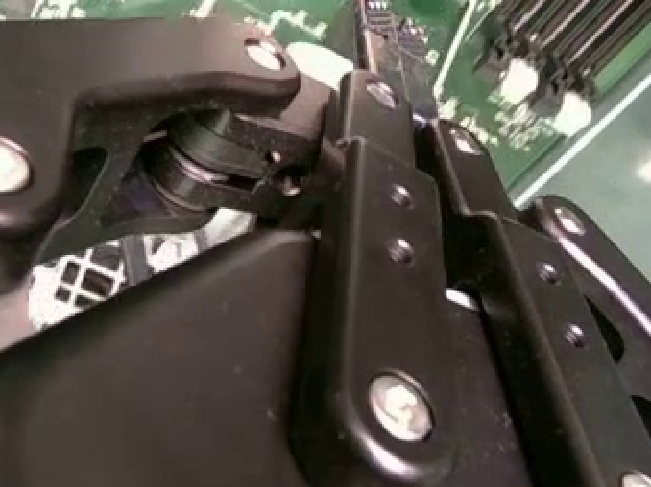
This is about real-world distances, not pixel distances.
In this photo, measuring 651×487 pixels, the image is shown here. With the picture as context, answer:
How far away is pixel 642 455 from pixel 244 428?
0.043m

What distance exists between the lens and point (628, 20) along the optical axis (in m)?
0.209

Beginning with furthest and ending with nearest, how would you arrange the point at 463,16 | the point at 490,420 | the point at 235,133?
the point at 463,16, the point at 235,133, the point at 490,420

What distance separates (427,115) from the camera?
0.141 metres

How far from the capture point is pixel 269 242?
0.298 ft

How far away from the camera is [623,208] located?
0.208m

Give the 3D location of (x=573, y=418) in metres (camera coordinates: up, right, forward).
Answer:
(-0.018, 0.026, 0.081)

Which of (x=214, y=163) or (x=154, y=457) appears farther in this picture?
(x=214, y=163)

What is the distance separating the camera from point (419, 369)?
7.6 centimetres

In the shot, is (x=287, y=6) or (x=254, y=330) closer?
(x=254, y=330)

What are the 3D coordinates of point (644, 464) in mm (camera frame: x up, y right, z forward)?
(-23, 33, 81)

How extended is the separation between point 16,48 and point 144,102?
0.017m

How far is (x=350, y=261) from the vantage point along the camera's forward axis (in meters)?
0.084

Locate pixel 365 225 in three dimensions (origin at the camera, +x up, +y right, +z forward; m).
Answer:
(0.002, 0.005, 0.091)

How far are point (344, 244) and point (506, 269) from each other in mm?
26

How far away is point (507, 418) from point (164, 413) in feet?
0.135

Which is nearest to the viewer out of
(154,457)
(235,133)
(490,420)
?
(154,457)

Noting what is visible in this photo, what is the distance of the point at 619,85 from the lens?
225 millimetres

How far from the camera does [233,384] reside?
7.2 centimetres

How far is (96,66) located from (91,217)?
0.069ft

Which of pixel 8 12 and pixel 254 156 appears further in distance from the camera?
pixel 8 12

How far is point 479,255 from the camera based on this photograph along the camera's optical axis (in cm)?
10.8

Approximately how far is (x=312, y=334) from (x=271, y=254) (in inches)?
0.58
